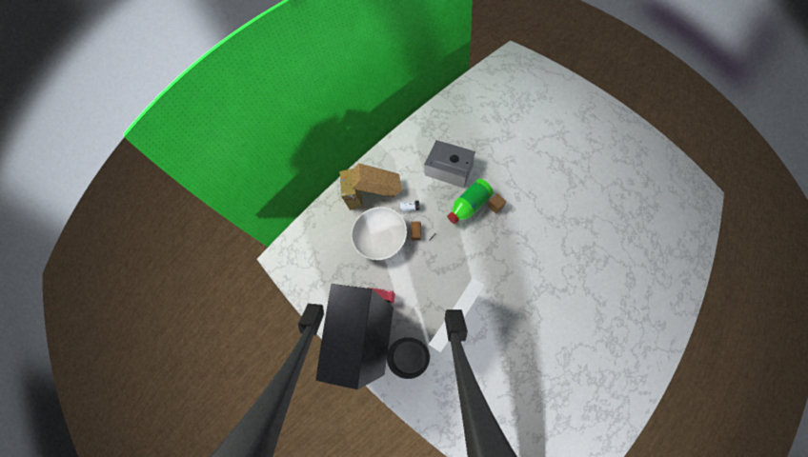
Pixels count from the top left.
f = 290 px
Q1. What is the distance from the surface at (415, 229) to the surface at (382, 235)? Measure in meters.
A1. 0.09 m

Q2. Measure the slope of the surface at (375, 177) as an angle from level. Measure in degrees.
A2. 42 deg

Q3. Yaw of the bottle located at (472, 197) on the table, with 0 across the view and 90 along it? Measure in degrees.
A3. 43 deg

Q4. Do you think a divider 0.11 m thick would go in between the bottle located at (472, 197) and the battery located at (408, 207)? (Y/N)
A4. N

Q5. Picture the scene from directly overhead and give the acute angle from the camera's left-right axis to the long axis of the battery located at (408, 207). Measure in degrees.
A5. 2 deg

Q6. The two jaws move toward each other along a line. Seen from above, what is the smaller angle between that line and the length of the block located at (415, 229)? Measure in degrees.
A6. 89 deg

